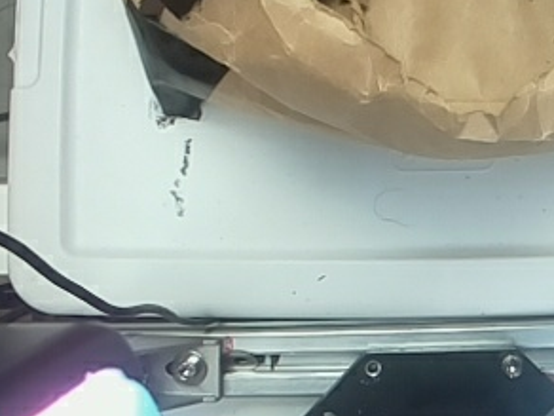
Q: How far off is pixel (88, 4) from pixel (92, 285) in inches?
A: Around 5 inches.
Q: What's the camera depth reading for pixel (44, 27) in inches?
A: It's about 12 inches away.
Q: Along the viewing direction, how far away is pixel (92, 285) in inches?
A: Around 12 inches.
Q: Not the pixel distance, the real one: how far is pixel (251, 350) from pixel (257, 145) in inches?
A: About 4 inches.
